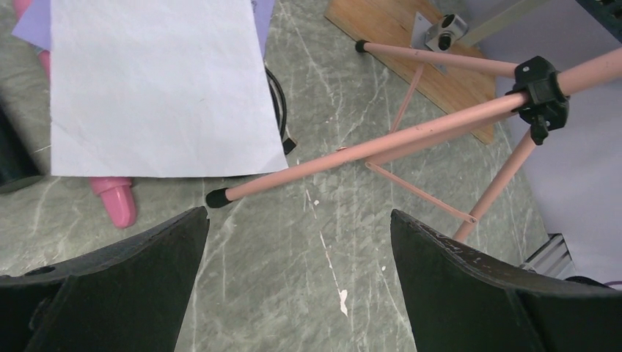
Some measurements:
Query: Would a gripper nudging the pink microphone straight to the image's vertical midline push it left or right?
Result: right
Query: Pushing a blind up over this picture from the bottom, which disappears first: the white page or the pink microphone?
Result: the pink microphone
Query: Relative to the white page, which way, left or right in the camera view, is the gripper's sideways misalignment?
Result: right
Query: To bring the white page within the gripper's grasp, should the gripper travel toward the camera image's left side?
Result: yes
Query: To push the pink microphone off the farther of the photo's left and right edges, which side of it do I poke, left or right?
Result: left
